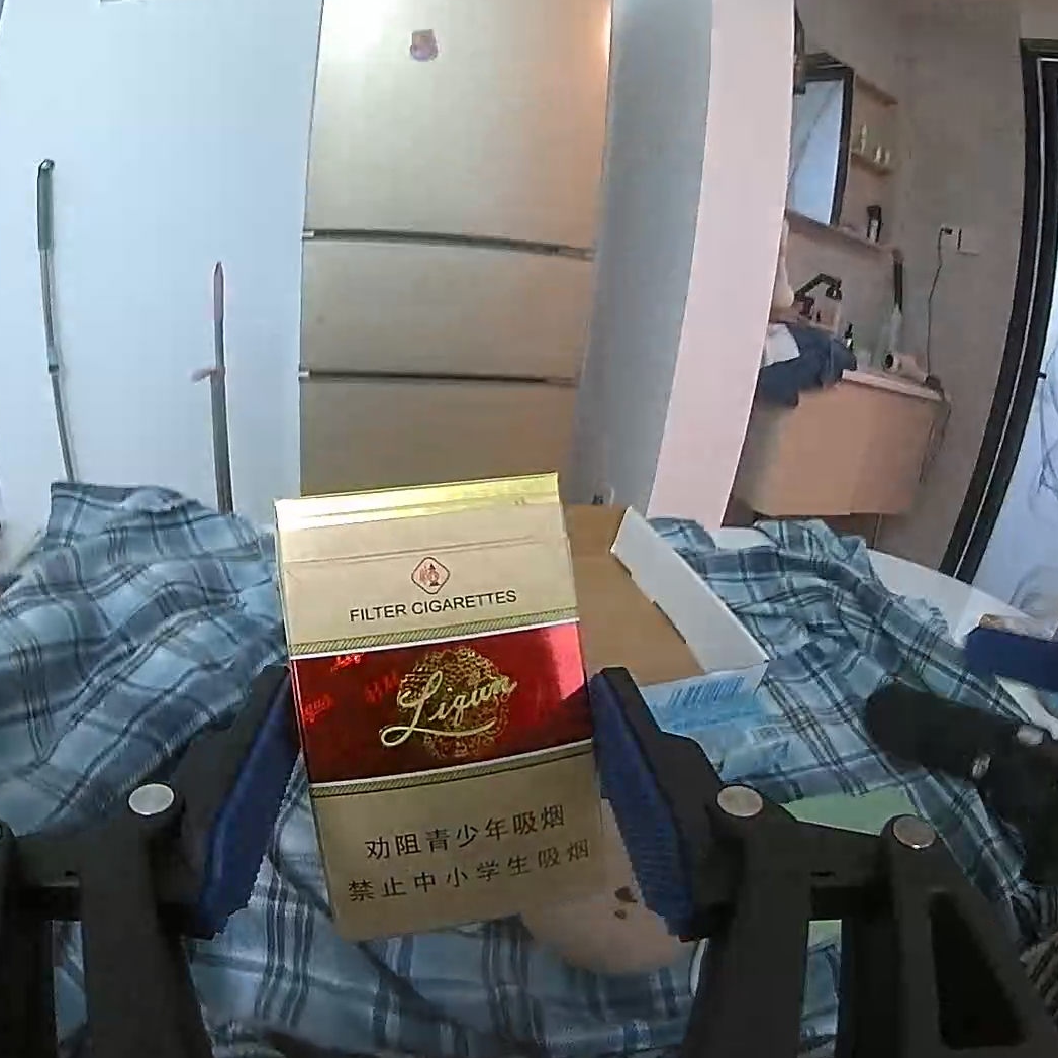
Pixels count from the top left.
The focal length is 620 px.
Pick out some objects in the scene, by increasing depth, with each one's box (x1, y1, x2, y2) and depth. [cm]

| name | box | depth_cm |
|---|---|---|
| green flat object | [785, 786, 913, 948] | 20.5 |
| blue plastic package | [642, 677, 794, 782] | 26.2 |
| open cardboard box | [523, 506, 767, 974] | 39.3 |
| mirror | [787, 56, 854, 225] | 143.6 |

